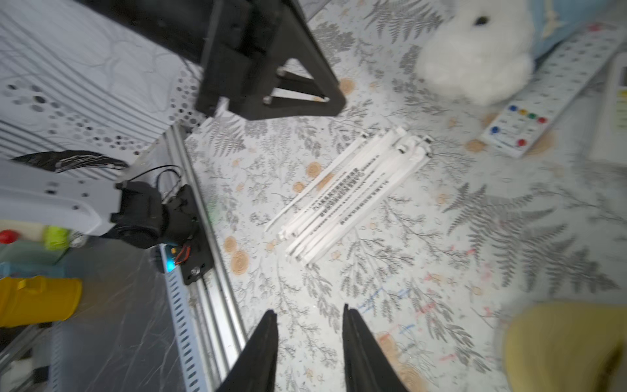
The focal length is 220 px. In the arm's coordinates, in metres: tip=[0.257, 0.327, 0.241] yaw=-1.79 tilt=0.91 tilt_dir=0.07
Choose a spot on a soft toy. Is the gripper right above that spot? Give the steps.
Soft toy: at (477, 56)
Spot straight below the gripper: (371, 303)
Offset right in the image ~ 0.152 m
Offset up in the image ~ 0.242 m
Image right, in the arm's axes = (cos(yaw), sin(yaw)) = (cos(-1.79), sin(-1.79)) = (-0.217, -0.976)
Image up, in the arm's axes = (-sin(yaw), cos(yaw)) = (0.976, -0.217)
Move = offset right * image right + offset up * image up = 0.152 * (-0.217, -0.976) + 0.242 * (0.976, -0.217) = (0.203, -0.201) m
New position = tip + move = (0.257, 0.327) + (0.203, -0.201) = (0.460, 0.126) m
Length of the move = sqrt(0.203**2 + (-0.201)**2) = 0.286 m
Lined up (within 0.02 m)? 0.286 >= 0.02, so no
